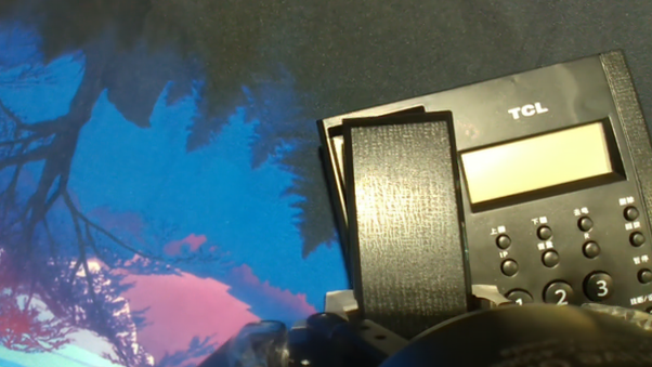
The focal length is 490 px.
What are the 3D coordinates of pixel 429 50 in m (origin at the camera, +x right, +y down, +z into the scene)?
(0.060, -0.077, 0.285)

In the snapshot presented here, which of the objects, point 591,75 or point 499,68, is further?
point 499,68

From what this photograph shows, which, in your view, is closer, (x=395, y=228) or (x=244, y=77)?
(x=395, y=228)

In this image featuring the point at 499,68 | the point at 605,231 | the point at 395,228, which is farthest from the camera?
the point at 499,68

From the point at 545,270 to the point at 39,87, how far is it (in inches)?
11.71

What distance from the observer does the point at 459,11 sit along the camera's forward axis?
0.941ft

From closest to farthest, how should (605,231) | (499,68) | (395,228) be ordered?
(395,228) → (605,231) → (499,68)

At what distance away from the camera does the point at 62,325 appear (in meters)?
0.274

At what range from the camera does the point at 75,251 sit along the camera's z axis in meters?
0.280

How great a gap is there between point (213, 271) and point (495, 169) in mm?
158

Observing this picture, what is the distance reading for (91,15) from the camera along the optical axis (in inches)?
11.87

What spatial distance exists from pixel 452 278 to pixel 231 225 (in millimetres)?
144

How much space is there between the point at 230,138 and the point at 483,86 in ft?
0.464

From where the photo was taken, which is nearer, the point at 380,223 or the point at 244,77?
the point at 380,223

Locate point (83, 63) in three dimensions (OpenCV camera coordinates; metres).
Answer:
(-0.146, -0.072, 0.297)

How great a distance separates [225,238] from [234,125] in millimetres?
66

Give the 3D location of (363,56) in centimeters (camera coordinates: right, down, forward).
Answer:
(2.2, -7.4, 28.7)

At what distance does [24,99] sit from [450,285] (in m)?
0.271

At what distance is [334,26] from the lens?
0.291m

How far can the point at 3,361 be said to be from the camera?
27.2 cm

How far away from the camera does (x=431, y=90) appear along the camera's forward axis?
0.282 meters

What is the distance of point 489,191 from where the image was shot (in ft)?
0.738

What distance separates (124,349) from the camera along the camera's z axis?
0.270 m
